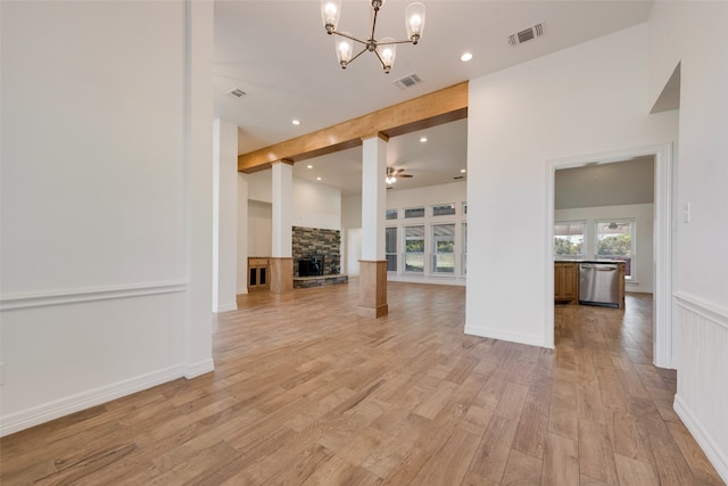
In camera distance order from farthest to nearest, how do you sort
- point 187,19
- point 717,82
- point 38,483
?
1. point 187,19
2. point 717,82
3. point 38,483

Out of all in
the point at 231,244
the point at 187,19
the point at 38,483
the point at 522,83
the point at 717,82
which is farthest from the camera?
the point at 231,244

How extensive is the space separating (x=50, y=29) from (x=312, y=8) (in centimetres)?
188

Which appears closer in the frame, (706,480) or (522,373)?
(706,480)

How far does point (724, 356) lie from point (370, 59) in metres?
3.69

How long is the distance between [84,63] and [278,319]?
343cm

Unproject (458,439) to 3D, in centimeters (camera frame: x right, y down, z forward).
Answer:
(54, 112, 162)

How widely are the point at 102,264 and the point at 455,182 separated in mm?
8721

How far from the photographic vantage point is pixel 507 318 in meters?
3.41

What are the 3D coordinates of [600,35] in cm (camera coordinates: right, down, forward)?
(239, -210, 288)

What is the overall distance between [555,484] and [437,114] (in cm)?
388

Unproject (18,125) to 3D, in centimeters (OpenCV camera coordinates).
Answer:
(-200, -68, 165)

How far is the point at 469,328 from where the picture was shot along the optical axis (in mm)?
3676

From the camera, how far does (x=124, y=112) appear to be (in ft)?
6.70

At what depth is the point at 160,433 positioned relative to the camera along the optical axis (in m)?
1.66

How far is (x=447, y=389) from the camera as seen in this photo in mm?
2205

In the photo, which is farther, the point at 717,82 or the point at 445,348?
the point at 445,348

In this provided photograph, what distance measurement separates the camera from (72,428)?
1687 millimetres

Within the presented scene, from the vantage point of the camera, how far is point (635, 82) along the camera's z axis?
2748 millimetres

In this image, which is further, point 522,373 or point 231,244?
point 231,244

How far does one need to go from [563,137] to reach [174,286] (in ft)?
13.4

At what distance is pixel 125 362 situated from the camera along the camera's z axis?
2.07m

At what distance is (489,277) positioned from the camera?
354 centimetres
